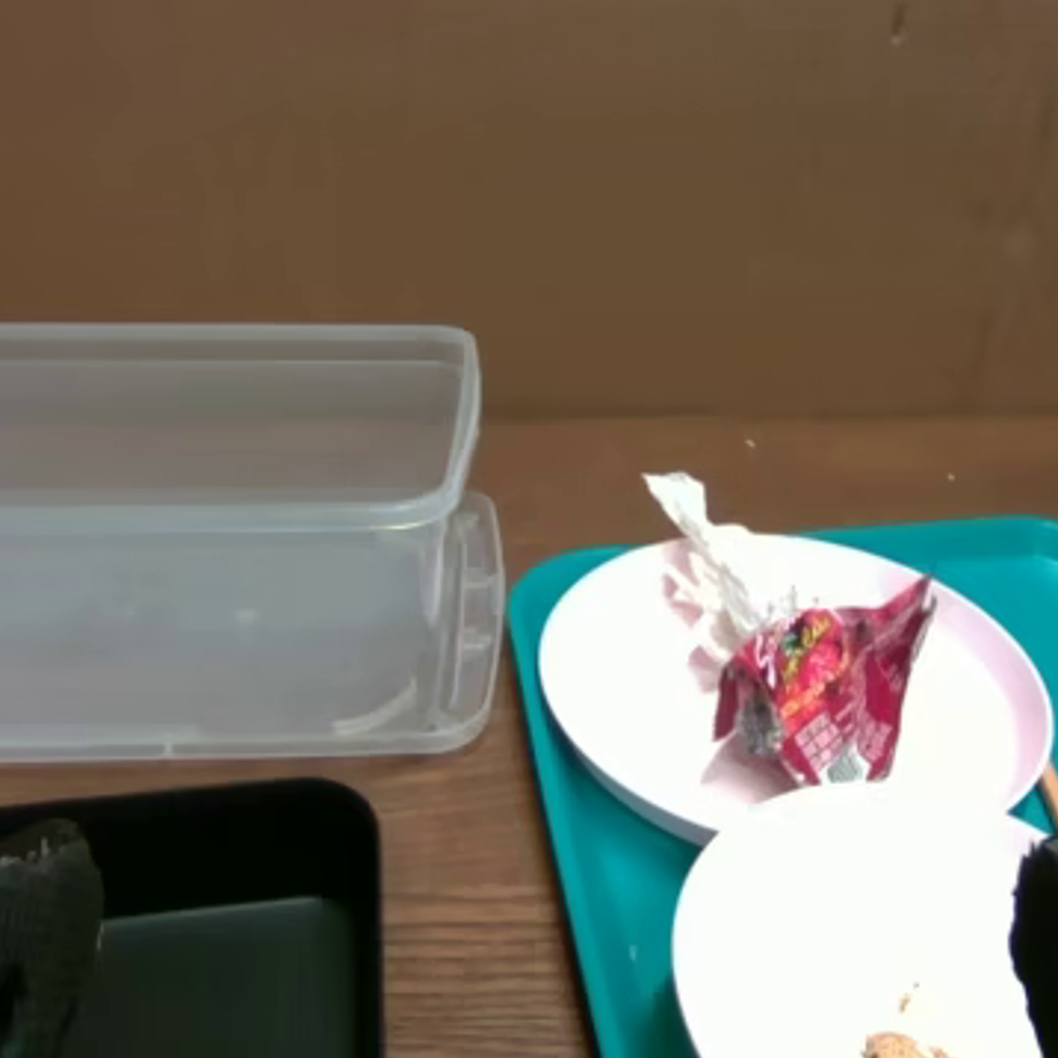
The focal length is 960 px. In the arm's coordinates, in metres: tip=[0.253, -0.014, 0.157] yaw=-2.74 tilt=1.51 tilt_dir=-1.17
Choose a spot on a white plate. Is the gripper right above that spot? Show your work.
White plate: pixel (628, 684)
Where the gripper would land: below the picture
Gap right in the picture ~ 0.031 m
Gap up in the picture ~ 0.230 m
Picture right, in the arm's axes = (cos(yaw), sin(yaw)) = (cos(-2.74), sin(-2.74)) = (-0.920, -0.391)
Picture up, in the arm's axes = (-sin(yaw), cos(yaw)) = (0.391, -0.920)
Move = gap right * picture right + gap up * picture up = 0.031 * (-0.920, -0.391) + 0.230 * (0.391, -0.920) = (0.061, -0.224) m
Goal = tip + move = (0.253, -0.014) + (0.061, -0.224) = (0.314, -0.238) m
Length of the move = sqrt(0.061**2 + (-0.224)**2) = 0.232 m
Lined up (within 0.02 m)? 0.232 >= 0.02, so no
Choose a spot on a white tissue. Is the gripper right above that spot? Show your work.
White tissue: pixel (725, 586)
Where the gripper would land: below the picture
Gap right in the picture ~ 0.072 m
Gap up in the picture ~ 0.270 m
Picture right, in the arm's axes = (cos(yaw), sin(yaw)) = (cos(-2.74), sin(-2.74)) = (-0.920, -0.391)
Picture up, in the arm's axes = (-sin(yaw), cos(yaw)) = (0.391, -0.920)
Move = gap right * picture right + gap up * picture up = 0.072 * (-0.920, -0.391) + 0.270 * (0.391, -0.920) = (0.039, -0.277) m
Goal = tip + move = (0.253, -0.014) + (0.039, -0.277) = (0.292, -0.291) m
Length of the move = sqrt(0.039**2 + (-0.277)**2) = 0.280 m
Lined up (within 0.02 m)? 0.280 >= 0.02, so no
